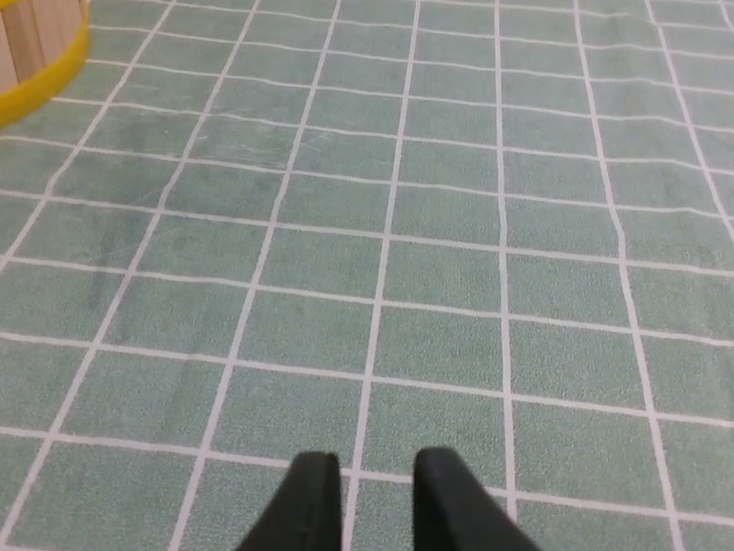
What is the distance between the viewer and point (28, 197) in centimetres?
35.7

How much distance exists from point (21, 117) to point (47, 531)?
0.234 m

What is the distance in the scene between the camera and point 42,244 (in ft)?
1.096

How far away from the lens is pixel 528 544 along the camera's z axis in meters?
0.089

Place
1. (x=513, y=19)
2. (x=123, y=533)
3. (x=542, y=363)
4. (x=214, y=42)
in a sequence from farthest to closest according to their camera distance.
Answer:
(x=513, y=19) → (x=214, y=42) → (x=542, y=363) → (x=123, y=533)

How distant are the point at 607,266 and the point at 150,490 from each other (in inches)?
7.99

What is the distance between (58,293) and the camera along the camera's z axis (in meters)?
0.314

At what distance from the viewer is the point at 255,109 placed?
42.5 cm

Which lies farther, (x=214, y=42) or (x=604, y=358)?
(x=214, y=42)

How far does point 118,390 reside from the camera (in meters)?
0.280

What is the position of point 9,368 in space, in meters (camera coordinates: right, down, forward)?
(-0.122, 0.032, 0.284)

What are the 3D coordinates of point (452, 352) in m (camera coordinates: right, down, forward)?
(0.031, 0.028, 0.305)

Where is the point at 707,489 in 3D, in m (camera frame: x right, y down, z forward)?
(0.107, 0.068, 0.268)

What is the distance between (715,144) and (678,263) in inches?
4.19

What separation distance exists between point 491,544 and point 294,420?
193mm

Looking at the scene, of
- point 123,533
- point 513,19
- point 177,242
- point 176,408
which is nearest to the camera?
point 123,533

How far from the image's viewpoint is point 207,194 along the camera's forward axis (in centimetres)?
36.8

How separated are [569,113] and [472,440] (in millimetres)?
229

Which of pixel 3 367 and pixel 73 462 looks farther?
pixel 3 367

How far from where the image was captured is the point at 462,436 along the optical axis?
277mm

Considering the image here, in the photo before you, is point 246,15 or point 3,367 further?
point 246,15

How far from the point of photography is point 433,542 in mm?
97

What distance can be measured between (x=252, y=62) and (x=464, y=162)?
0.461 feet
